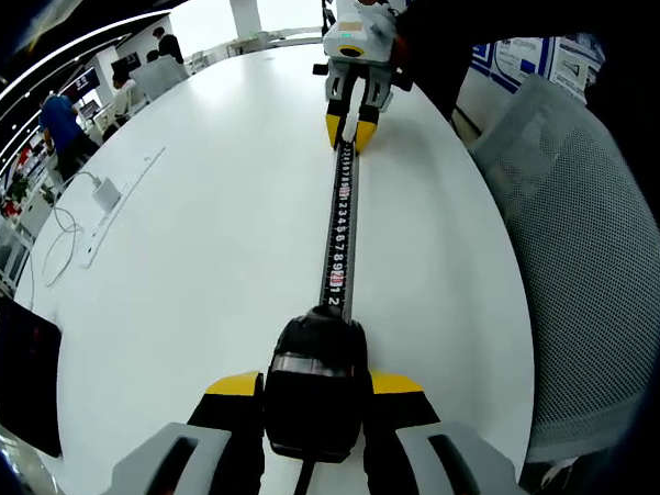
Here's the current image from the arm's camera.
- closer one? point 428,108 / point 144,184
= point 144,184
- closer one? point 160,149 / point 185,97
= point 160,149
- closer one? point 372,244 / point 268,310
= point 268,310
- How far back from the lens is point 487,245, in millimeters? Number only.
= 213
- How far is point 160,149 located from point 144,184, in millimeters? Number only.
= 125
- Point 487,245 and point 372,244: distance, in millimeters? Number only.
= 131
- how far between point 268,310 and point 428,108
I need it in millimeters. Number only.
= 495
